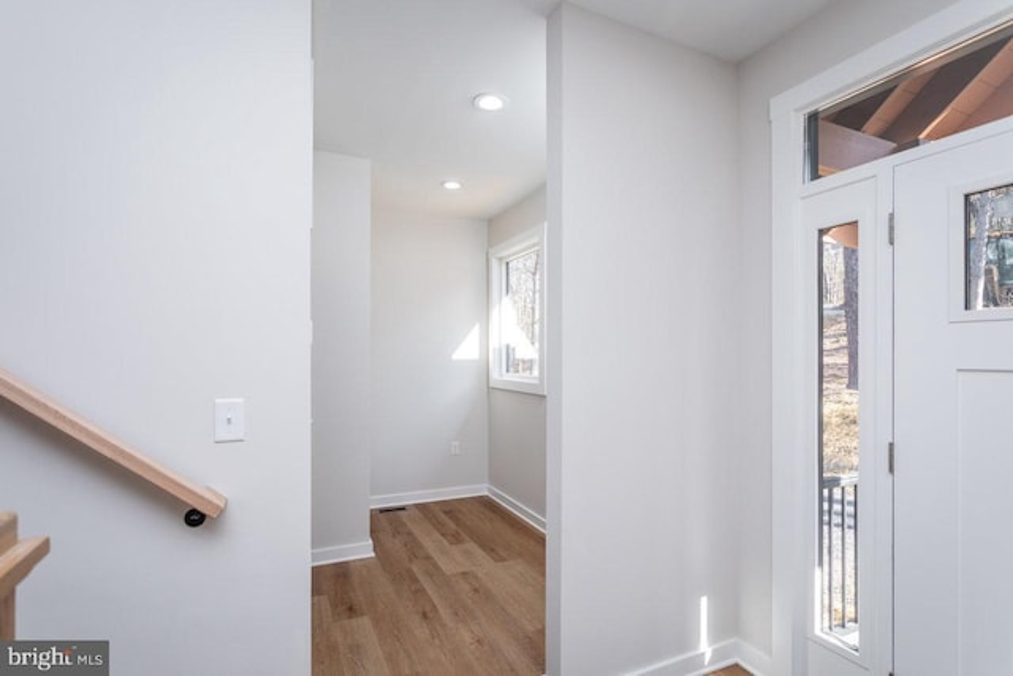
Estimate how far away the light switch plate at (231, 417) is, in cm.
132.0
